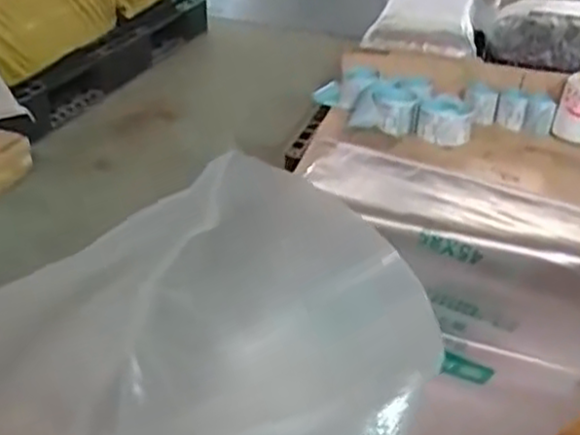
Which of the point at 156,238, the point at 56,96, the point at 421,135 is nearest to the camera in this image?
the point at 156,238

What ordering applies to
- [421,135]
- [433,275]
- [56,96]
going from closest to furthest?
[433,275]
[421,135]
[56,96]

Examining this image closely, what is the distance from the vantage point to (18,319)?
39.5cm

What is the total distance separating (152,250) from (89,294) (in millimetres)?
62

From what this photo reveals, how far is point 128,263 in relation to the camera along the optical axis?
1.637ft

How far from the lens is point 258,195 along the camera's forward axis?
0.571 meters

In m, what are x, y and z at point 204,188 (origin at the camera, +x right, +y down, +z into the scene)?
(-0.059, -0.020, 0.510)

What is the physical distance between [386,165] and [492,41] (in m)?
1.954

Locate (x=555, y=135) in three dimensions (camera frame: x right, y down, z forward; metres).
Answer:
(0.452, -0.139, 1.234)

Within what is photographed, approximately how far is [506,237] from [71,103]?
1.725 meters

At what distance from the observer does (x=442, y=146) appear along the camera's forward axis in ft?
3.927

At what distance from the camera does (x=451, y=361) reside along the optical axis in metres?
0.996

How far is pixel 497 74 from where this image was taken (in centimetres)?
147.4

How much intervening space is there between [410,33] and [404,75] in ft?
4.659

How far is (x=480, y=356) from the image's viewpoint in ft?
3.234

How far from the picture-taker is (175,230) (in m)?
0.515

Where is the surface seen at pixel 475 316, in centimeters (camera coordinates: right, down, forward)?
(25.3, 13.5, 99.2)

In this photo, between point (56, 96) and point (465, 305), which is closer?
point (465, 305)

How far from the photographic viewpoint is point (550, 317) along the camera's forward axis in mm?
952

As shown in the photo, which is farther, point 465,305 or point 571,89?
point 571,89

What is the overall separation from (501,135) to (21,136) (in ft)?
4.194

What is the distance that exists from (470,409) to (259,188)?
0.513 metres

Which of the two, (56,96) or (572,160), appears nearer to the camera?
(572,160)
